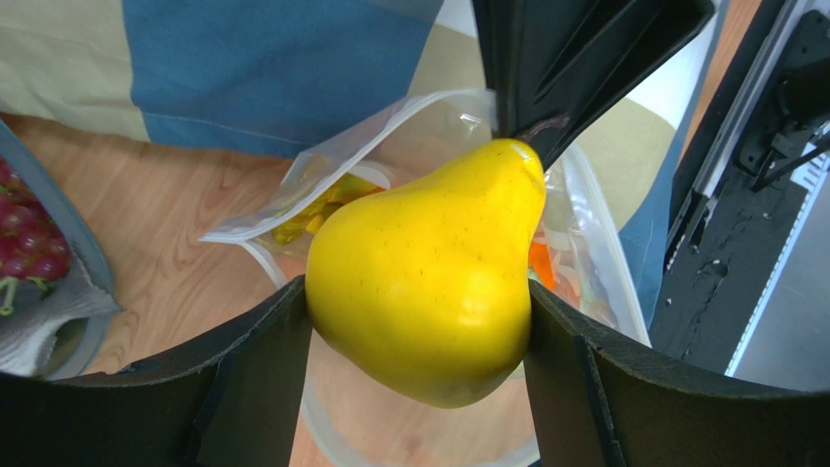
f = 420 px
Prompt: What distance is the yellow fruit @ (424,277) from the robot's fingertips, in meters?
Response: 0.038 m from the fingertips.

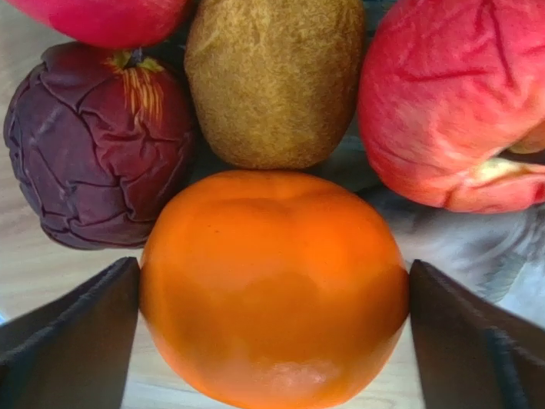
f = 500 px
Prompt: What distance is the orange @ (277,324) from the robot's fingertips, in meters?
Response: 0.028 m from the fingertips.

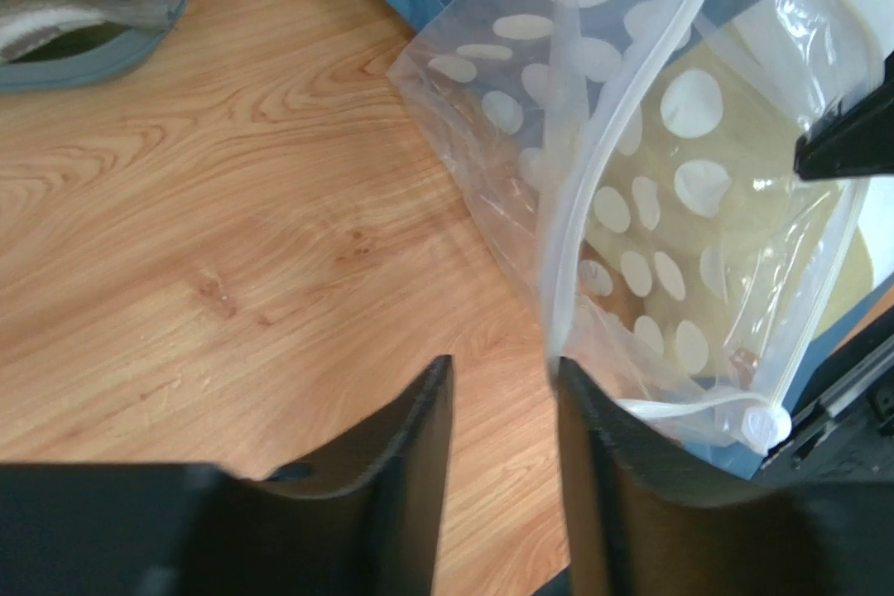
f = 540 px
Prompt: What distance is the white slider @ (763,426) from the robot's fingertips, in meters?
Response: 0.110 m from the fingertips.

